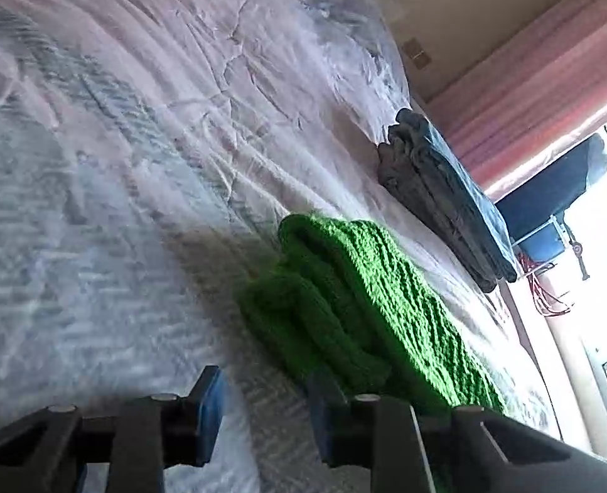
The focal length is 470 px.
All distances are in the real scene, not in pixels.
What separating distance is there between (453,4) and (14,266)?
2.30 meters

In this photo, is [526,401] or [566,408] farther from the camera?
[566,408]

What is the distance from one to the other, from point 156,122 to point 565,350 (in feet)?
7.04

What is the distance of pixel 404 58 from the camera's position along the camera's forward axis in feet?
7.11

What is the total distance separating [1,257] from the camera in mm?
128

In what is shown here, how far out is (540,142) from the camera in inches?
62.98

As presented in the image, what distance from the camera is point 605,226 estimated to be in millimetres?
2072

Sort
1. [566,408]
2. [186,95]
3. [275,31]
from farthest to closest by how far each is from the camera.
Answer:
[566,408], [275,31], [186,95]

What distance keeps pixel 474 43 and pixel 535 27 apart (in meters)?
0.34

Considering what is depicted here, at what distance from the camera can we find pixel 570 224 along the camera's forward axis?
1934mm

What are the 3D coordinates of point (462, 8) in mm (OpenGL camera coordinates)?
(780, 1144, -1964)

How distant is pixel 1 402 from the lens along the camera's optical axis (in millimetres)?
101

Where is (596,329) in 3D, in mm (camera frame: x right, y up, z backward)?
(1419, -381, -1924)

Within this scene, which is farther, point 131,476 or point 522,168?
point 522,168

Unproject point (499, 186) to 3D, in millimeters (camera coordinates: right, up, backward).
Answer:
(764, 238, -1712)

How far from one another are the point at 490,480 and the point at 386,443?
0.074ft

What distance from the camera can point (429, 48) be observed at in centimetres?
212.0

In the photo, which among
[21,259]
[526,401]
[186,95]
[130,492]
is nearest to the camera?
[130,492]

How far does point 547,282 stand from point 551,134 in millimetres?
792

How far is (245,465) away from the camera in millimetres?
165

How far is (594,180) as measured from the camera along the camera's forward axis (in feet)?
5.82

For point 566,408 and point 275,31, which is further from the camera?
point 566,408

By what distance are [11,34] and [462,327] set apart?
56.8 centimetres
